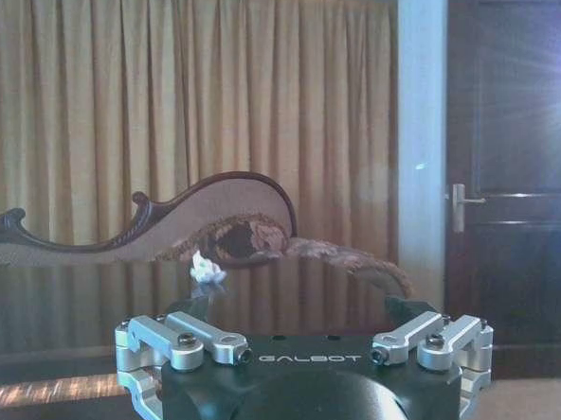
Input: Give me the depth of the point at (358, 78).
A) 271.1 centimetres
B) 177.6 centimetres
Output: A
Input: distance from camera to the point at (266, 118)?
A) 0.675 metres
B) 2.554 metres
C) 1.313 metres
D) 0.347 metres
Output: B
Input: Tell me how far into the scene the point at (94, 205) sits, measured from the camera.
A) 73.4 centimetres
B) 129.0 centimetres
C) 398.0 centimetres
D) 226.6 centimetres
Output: D
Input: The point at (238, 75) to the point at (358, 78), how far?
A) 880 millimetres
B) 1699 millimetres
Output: A
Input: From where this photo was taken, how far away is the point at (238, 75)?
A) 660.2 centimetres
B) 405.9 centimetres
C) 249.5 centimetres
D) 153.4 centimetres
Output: C
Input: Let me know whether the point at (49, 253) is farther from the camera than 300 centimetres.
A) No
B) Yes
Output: A
